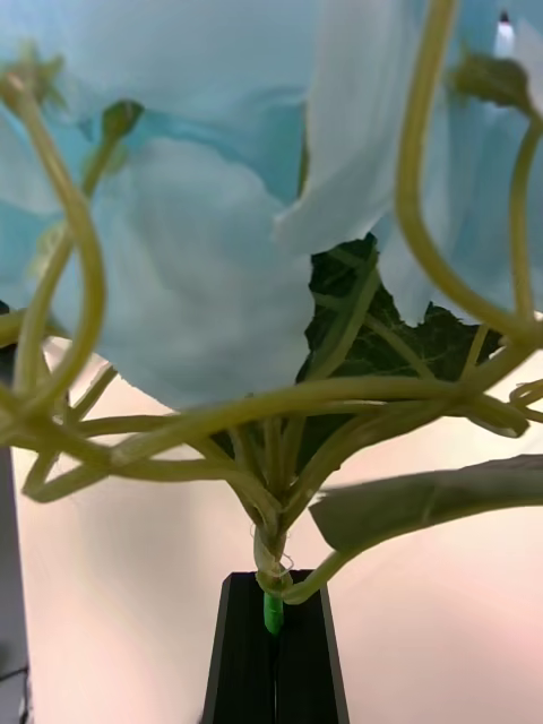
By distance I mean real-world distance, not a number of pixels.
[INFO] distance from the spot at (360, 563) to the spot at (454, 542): 70 mm
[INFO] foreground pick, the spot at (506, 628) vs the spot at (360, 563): The spot at (506, 628)
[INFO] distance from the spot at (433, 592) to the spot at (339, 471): 110 mm
